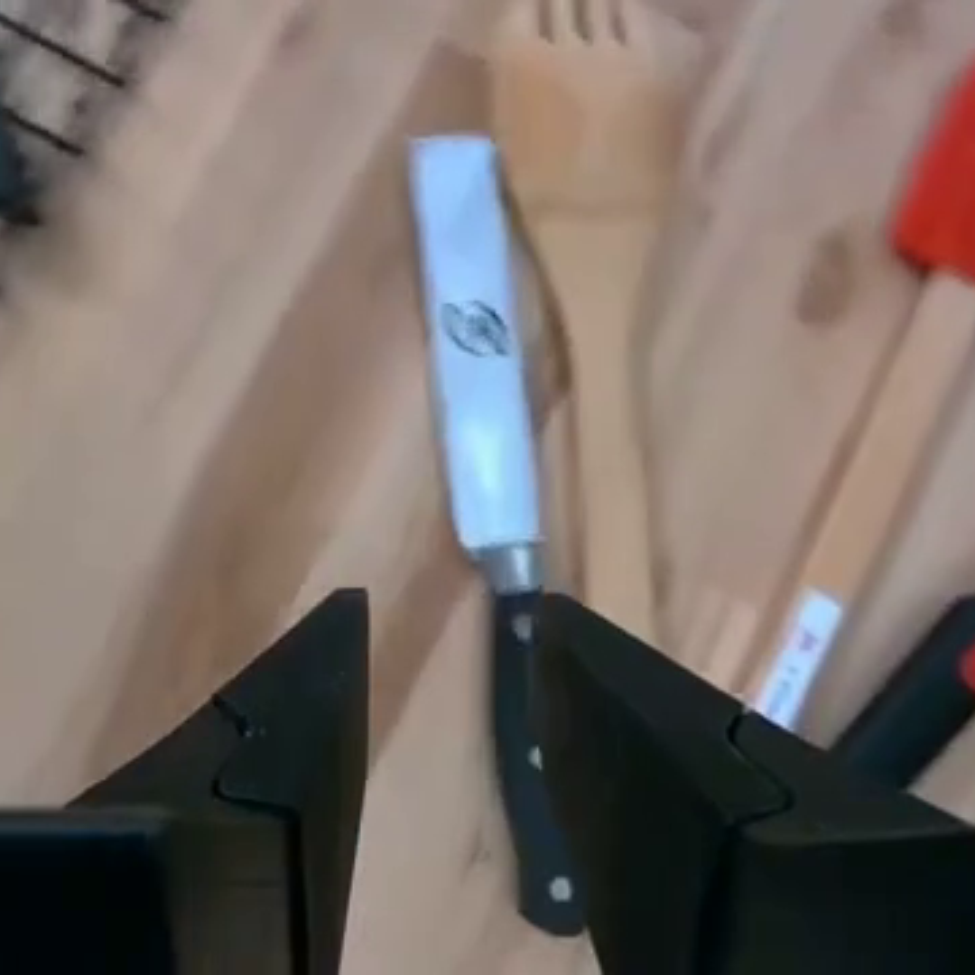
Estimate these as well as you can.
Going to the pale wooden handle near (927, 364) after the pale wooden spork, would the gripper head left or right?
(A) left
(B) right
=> B
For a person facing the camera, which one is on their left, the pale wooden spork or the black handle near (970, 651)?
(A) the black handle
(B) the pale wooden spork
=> A
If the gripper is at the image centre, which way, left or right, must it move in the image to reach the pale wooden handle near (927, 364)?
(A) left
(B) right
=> B
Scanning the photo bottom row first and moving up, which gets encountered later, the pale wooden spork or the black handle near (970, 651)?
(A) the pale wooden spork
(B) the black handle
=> A
